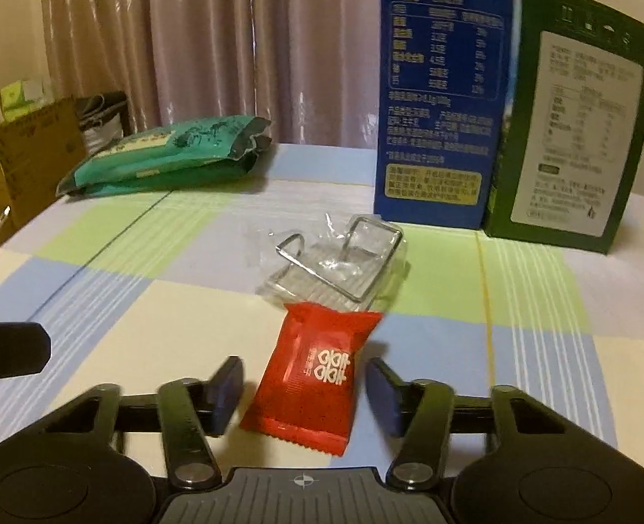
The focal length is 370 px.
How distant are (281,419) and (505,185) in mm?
226

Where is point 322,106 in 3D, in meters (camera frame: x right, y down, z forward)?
(0.007, -0.530, 1.193)

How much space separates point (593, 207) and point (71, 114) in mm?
1276

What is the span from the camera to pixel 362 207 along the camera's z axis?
31.6 centimetres

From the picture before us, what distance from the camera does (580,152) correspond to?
0.223 meters

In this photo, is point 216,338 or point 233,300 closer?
point 216,338

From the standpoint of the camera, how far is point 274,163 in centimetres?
40.5

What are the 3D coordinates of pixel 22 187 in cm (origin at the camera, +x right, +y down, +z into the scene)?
(-77.7, -20.5, 72.9)

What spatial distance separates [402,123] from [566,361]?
191 mm

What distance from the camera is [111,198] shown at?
346 mm

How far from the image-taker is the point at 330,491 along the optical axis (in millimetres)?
52

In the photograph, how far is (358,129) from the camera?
4.029 feet

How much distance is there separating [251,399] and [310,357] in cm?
3.7

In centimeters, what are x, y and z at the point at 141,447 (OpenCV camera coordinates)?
(-7.5, 7.7, 12.9)

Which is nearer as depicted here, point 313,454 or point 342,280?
point 313,454

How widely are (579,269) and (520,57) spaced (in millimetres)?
165

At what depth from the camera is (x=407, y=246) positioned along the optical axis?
0.881ft

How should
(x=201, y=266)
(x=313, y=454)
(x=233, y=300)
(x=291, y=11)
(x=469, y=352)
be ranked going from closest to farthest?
1. (x=313, y=454)
2. (x=469, y=352)
3. (x=233, y=300)
4. (x=201, y=266)
5. (x=291, y=11)

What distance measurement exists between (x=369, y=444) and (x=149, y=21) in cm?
148.6

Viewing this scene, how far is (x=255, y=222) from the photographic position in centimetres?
29.8

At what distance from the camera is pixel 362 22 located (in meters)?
1.022

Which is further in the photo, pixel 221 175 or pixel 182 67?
pixel 182 67

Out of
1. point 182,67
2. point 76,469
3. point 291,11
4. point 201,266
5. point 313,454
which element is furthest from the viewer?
point 182,67
